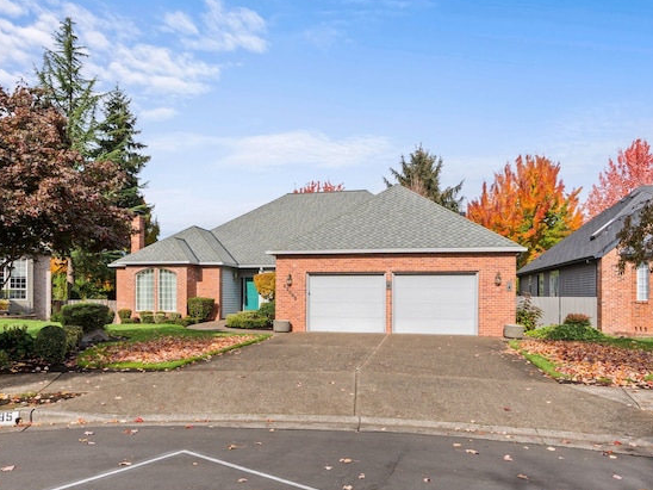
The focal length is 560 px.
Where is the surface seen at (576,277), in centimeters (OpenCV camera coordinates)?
(1166, 151, 2678)

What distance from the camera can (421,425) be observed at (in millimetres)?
9102

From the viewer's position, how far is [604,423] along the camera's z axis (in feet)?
29.7

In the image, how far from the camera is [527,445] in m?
8.15

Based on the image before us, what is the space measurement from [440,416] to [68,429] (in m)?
6.00

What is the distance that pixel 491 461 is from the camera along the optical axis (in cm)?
722

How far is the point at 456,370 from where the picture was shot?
517 inches

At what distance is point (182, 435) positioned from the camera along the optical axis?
8306mm

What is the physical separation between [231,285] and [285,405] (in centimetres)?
2148

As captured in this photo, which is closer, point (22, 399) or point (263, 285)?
point (22, 399)

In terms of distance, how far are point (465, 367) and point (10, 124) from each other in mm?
12062

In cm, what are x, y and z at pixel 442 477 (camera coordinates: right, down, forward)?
(134, 269, 656)

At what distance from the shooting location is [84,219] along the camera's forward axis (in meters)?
13.3

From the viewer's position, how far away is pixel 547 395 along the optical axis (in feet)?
34.9

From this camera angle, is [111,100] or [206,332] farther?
[111,100]

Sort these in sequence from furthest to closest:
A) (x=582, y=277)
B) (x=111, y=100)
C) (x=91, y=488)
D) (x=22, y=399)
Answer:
(x=111, y=100)
(x=582, y=277)
(x=22, y=399)
(x=91, y=488)

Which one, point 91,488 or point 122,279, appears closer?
point 91,488

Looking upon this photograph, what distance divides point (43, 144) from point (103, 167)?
154 cm

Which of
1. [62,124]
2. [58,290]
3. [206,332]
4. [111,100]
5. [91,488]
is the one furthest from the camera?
[111,100]

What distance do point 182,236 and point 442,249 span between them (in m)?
16.2

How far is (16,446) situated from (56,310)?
2479cm

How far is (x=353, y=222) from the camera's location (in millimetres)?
24400

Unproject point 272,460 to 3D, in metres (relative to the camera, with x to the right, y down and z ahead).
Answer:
(-0.69, 2.73, 7.10)
